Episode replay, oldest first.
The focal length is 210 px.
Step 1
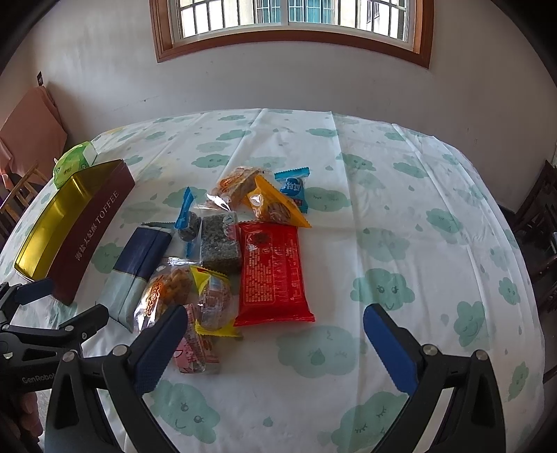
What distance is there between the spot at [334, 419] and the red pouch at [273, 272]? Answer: About 13 cm, straight-line.
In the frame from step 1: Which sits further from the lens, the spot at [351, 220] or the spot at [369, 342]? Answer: Looks like the spot at [351, 220].
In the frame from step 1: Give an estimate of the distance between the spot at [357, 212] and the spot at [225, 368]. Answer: About 22 cm, straight-line.
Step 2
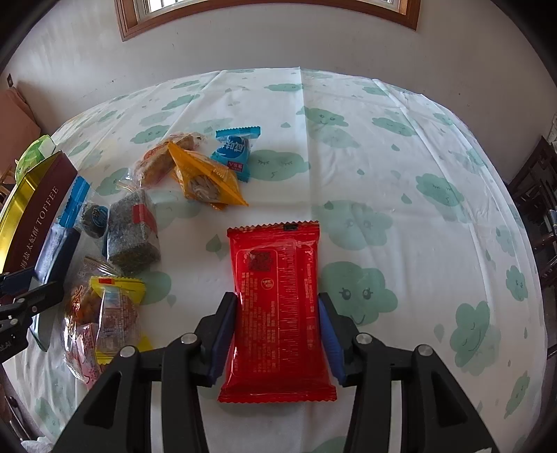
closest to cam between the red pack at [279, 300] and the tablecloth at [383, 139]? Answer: The red pack is nearer.
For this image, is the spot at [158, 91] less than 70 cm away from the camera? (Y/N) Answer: Y
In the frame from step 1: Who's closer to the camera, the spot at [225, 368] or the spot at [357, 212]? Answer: That would be the spot at [225, 368].
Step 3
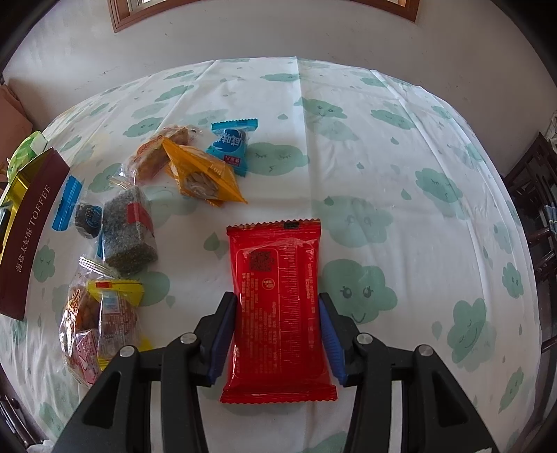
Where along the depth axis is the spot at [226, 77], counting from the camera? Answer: About 28 cm.
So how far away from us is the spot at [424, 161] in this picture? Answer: Close to 19 cm.
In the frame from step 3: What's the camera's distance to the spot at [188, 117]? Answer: Close to 22 cm.
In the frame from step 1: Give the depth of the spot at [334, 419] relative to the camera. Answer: Roughly 11 cm from the viewpoint.
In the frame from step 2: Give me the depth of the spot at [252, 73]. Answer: Maybe 35 cm.
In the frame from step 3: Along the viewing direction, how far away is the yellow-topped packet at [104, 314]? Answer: That's 9 cm.
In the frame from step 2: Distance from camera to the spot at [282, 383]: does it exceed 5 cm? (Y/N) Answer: Y
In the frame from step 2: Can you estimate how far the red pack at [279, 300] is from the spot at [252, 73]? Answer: ~45 cm
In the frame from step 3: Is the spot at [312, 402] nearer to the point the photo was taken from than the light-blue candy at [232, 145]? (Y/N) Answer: Y
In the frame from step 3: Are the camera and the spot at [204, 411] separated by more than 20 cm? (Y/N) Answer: N
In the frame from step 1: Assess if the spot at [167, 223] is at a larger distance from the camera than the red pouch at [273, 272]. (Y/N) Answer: Y
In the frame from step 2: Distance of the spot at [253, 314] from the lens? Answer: It's roughly 11 cm from the lens.
